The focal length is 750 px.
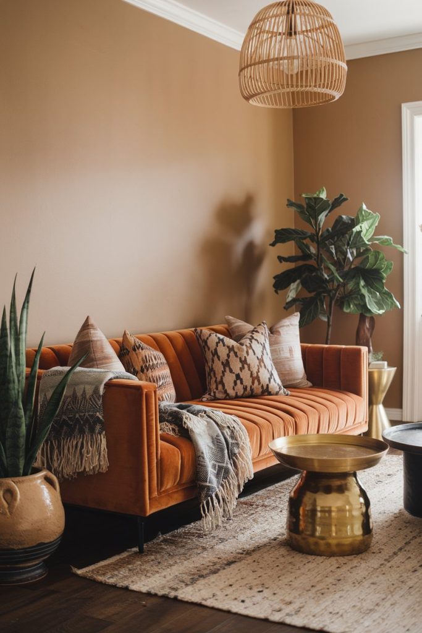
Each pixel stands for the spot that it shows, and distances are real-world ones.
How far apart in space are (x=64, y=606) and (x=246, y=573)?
642mm

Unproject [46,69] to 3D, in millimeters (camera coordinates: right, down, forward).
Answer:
(-816, -1220, 3697)

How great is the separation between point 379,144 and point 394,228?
2.08ft

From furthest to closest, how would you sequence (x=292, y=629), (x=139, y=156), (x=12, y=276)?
(x=139, y=156) → (x=12, y=276) → (x=292, y=629)

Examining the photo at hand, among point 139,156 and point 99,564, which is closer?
point 99,564

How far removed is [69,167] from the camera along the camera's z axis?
384 centimetres

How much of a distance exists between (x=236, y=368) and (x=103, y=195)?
1.18 metres

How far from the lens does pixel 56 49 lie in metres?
3.76

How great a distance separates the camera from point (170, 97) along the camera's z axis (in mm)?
4578

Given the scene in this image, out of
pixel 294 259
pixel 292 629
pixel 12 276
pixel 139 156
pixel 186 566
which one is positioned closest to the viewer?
pixel 292 629

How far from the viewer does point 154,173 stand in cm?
445

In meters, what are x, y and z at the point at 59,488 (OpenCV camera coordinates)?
(-0.59, 0.68, 2.93)

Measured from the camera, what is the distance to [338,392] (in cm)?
431

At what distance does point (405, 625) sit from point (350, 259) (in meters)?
3.24

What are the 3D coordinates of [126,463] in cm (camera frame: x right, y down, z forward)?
(-32, 55, 282)

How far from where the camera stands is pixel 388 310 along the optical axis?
16.9 ft

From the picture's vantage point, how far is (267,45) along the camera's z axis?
4.12 meters

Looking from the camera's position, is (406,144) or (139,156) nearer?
(139,156)

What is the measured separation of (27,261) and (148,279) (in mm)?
967

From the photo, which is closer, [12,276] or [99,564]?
[99,564]

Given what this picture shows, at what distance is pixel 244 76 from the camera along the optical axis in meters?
3.67

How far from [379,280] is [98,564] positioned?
2878mm

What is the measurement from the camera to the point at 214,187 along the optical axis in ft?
16.4
